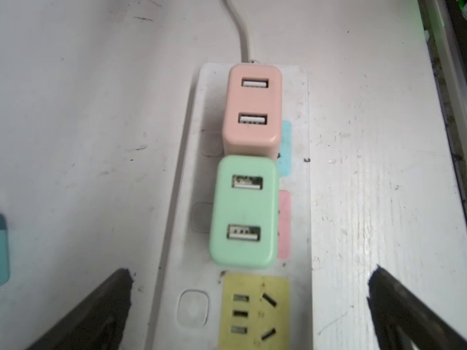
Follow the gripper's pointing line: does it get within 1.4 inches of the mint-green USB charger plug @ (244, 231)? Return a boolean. True
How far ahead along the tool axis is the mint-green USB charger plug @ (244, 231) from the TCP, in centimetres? About 0.7 centimetres.
